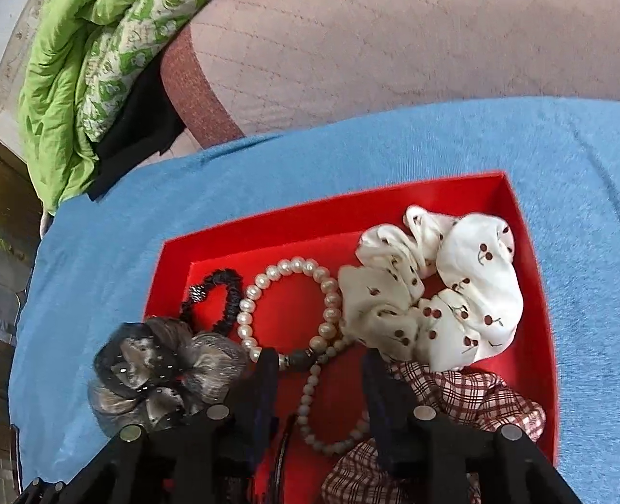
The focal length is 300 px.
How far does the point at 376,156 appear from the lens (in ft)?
0.730

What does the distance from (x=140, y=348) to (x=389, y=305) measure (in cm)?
12.8

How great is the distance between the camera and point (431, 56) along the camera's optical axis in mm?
213

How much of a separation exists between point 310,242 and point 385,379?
11.5 cm

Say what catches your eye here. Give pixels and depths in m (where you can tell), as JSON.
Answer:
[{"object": "grey bead bracelet", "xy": [314, 409]}, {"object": "red tray", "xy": [536, 284], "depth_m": 0.095}, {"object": "plaid scrunchie", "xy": [469, 395], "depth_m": 0.092}, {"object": "blue cloth", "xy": [613, 187]}, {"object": "pearl bracelet", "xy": [290, 303]}, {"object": "white cherry scrunchie", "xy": [439, 284]}]

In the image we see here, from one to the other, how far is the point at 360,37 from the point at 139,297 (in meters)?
0.320

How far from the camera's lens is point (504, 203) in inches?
4.90

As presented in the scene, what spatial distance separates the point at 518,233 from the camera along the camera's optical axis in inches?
4.43

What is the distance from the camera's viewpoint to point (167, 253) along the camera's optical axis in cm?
21.1

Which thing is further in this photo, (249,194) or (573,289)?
(249,194)

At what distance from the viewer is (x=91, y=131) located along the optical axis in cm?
36.6

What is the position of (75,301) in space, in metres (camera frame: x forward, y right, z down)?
(0.312, -0.326, 0.058)

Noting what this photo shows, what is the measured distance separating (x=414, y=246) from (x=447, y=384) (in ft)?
0.205

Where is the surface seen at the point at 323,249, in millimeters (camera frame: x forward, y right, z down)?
(185, 8, -1)

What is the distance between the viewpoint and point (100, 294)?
0.290m

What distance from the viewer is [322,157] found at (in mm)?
250

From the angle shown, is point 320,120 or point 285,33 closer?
point 285,33

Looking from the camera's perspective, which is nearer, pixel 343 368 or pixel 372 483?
pixel 372 483
